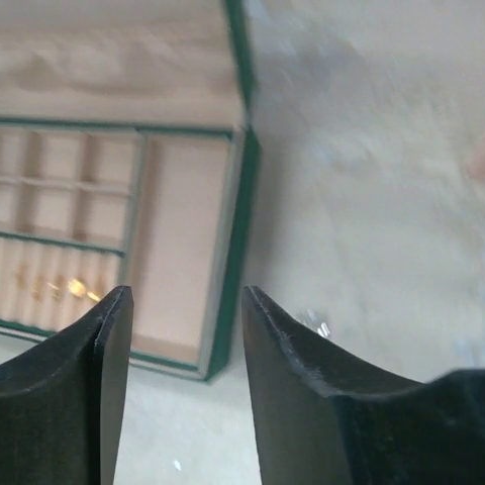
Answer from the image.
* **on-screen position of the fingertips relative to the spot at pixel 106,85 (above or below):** below
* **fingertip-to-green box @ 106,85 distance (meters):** 0.206
